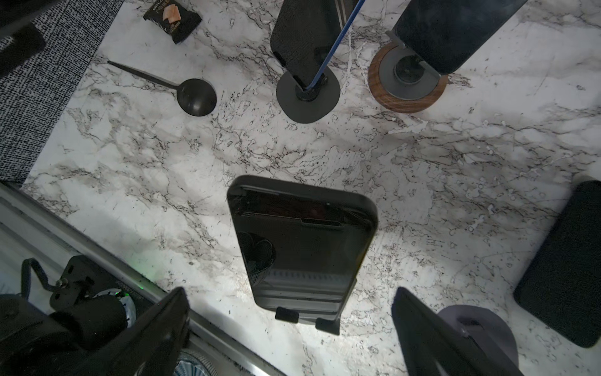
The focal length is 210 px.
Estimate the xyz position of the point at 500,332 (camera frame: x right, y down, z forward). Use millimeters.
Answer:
(215, 144, 217)

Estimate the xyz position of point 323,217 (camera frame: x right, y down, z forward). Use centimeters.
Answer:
(1.4, 1.5, 10.0)

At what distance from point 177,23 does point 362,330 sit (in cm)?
46.5

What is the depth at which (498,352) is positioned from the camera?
0.688ft

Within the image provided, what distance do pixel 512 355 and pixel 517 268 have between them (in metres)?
0.080

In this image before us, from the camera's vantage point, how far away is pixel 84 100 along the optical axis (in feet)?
1.133

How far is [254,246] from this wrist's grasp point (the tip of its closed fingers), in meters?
0.043

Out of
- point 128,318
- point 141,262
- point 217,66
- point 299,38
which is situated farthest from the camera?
point 217,66

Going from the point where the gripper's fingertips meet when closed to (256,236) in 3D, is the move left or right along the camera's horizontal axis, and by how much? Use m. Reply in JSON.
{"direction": "left", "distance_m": 0.022}

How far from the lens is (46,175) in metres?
0.331

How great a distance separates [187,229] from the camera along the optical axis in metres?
0.284

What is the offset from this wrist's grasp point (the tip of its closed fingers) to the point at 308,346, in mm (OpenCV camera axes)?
(17, 123, 145)

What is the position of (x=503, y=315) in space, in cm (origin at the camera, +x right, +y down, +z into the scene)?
(22.0, 12.8, 21.9)

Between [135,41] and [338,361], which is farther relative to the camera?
[135,41]

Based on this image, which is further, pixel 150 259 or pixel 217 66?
pixel 217 66

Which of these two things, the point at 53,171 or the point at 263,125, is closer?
the point at 263,125

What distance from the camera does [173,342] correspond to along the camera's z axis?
0.087 metres

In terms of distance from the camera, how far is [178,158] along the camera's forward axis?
30.3 cm

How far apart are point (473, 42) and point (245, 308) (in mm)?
339

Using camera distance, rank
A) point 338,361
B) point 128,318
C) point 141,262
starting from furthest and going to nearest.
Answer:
1. point 141,262
2. point 128,318
3. point 338,361

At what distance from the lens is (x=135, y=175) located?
1.012ft

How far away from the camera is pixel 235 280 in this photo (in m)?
0.264

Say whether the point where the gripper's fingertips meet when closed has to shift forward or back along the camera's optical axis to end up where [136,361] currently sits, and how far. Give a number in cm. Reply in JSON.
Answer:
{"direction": "back", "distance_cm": 2.8}

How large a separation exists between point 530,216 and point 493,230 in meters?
0.041

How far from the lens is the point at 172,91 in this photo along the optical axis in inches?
12.73

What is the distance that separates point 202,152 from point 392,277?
286 millimetres

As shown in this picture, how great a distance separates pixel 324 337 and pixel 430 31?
31.2 cm
